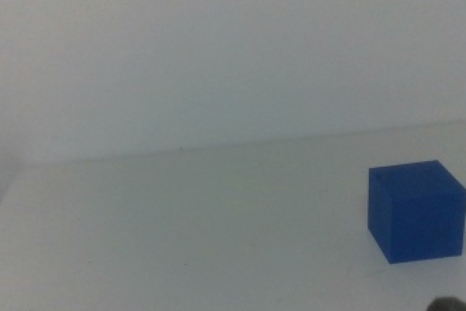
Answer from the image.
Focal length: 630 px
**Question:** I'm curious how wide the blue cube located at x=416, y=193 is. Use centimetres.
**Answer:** 7 cm

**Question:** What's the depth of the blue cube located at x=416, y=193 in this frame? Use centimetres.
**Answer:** 42 cm

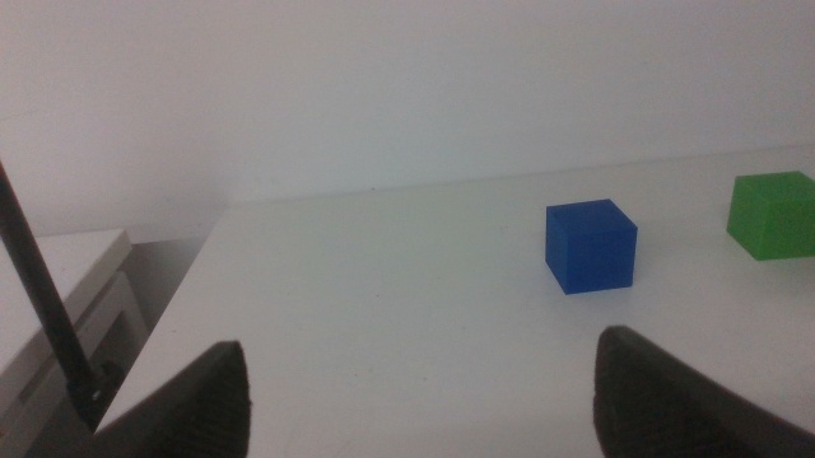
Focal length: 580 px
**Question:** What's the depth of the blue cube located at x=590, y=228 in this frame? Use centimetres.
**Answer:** 42 cm

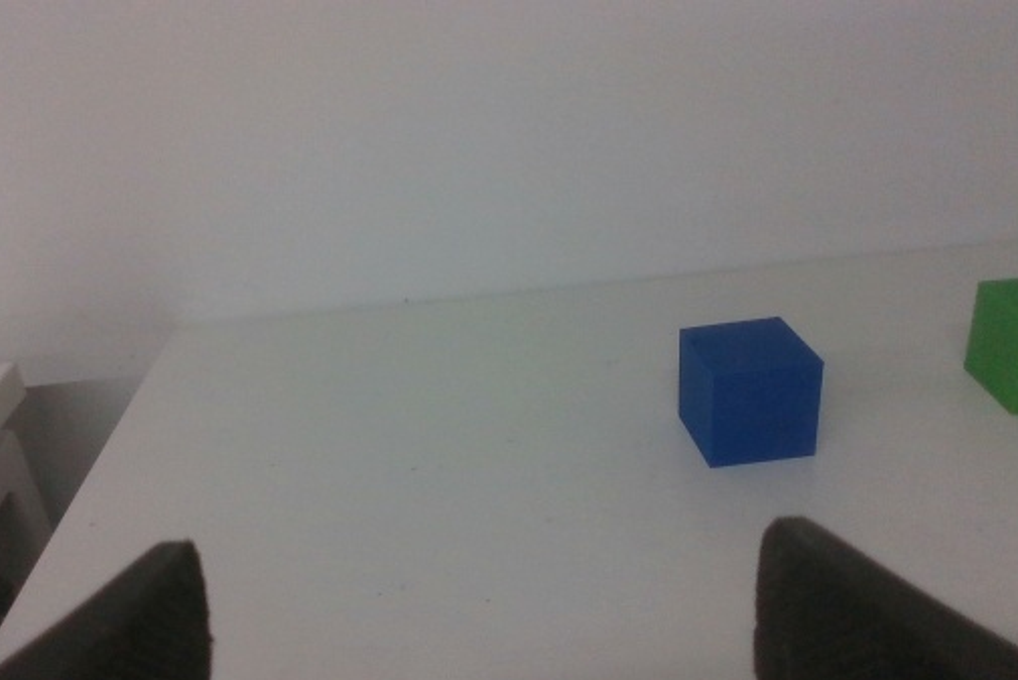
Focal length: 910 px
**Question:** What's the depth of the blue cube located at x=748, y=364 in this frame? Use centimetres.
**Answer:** 42 cm

